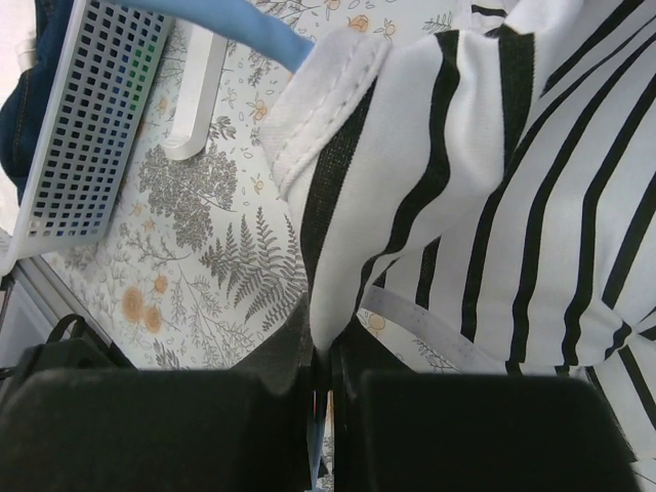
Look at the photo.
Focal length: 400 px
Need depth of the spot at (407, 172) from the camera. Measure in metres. 0.083 m.
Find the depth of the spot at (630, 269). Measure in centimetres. 18.6 cm.
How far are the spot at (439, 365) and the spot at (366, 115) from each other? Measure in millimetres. 219 mm.
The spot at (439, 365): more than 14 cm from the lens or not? Yes.
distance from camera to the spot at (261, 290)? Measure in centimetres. 34.3 cm.
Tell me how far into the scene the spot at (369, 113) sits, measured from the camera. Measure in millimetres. 78 mm.
